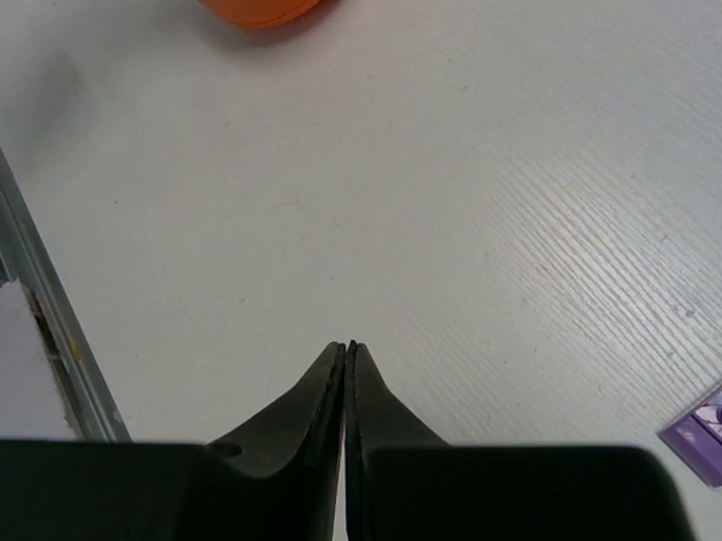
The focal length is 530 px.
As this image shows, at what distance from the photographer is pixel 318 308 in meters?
0.346

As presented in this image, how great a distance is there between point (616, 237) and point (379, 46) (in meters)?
0.210

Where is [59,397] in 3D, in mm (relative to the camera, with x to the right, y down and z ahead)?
(-244, 102, 420)

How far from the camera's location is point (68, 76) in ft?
1.713

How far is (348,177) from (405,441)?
0.968ft

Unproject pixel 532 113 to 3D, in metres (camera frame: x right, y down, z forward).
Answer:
(0.103, -0.094, 0.318)

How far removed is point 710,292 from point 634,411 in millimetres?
71

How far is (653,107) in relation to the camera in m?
0.290

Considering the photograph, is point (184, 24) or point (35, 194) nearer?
point (184, 24)

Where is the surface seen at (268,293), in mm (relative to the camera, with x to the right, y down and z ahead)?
(-64, 17, 365)

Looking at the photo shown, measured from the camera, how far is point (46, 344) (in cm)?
44.9

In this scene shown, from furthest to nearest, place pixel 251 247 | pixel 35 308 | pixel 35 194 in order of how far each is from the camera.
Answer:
pixel 35 194, pixel 35 308, pixel 251 247

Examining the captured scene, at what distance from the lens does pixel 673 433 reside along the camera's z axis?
0.235m

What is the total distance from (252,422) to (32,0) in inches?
26.64

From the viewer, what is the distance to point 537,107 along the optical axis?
317 millimetres

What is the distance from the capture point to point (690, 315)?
0.258m

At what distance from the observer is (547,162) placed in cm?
30.7

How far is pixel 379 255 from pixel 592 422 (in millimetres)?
157

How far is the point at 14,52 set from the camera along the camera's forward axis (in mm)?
574

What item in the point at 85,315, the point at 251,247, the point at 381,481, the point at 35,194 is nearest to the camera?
the point at 381,481

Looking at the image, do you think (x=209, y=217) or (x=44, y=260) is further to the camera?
(x=44, y=260)

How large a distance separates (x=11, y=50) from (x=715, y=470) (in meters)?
0.719

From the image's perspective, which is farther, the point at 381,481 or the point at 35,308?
the point at 35,308
